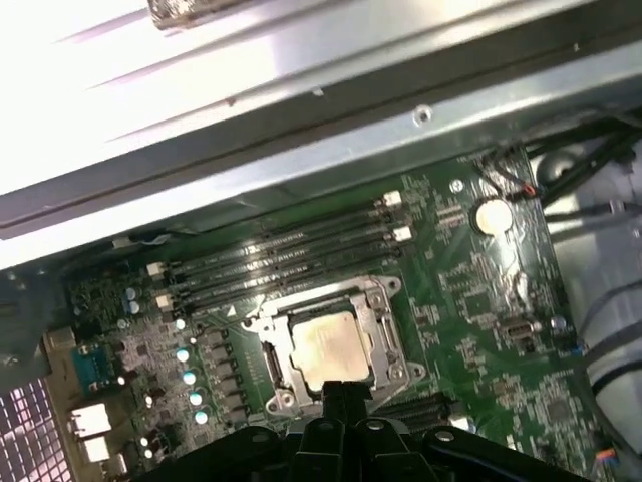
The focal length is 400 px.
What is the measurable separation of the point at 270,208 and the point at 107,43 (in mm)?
175

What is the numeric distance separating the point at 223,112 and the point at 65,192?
0.196 metres

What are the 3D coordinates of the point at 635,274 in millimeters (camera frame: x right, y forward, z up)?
(197, 244, -17)

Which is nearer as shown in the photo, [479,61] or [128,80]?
[479,61]

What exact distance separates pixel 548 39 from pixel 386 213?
147 millimetres

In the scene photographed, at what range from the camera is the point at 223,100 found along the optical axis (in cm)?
27.9

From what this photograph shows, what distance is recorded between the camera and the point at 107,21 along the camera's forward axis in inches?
11.01

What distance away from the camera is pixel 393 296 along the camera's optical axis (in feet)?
0.809

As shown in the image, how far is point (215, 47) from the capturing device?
0.274 metres

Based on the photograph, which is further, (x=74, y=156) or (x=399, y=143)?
(x=74, y=156)

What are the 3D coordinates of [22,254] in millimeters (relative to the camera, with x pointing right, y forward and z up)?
(-80, 105, -2)

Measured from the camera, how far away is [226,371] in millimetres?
253

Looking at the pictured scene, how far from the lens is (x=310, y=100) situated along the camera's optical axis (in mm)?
94

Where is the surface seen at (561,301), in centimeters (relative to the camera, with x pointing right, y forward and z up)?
(14.3, 23.2, -3.2)

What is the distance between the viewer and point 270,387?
0.257m

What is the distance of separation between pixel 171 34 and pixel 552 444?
14.47 inches

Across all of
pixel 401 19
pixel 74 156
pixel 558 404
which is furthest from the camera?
pixel 74 156

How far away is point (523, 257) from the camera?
23.8 cm

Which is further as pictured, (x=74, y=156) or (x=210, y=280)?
(x=74, y=156)

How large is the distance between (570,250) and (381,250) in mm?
120

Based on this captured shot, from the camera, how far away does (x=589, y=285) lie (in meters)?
0.248

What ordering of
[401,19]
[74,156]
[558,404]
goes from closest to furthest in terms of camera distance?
[558,404] → [401,19] → [74,156]

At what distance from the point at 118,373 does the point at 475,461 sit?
0.799ft
